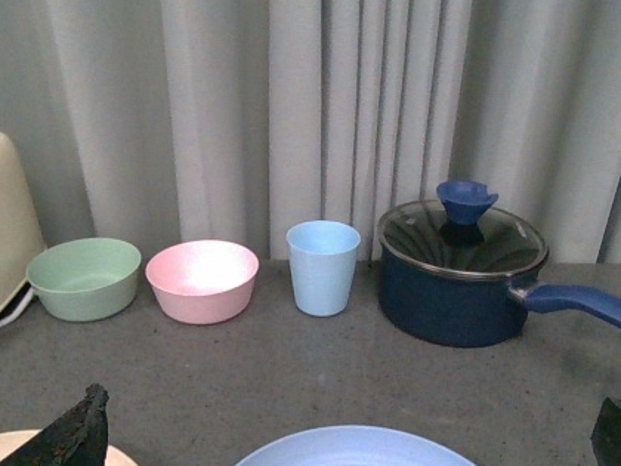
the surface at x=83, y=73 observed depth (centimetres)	61.5
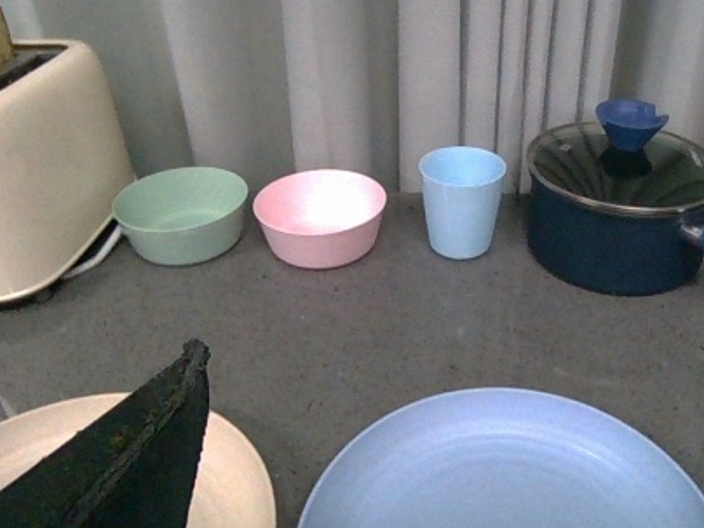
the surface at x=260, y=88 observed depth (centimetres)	70.5
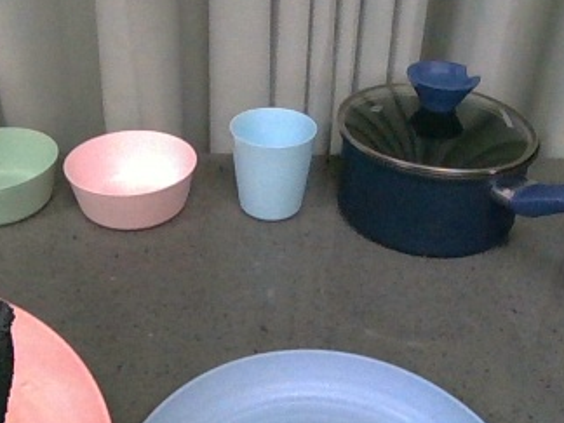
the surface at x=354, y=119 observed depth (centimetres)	60.2
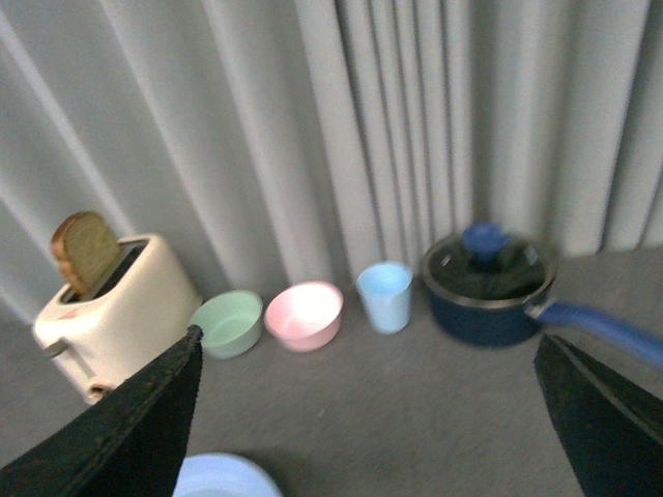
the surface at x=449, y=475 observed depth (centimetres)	42.0
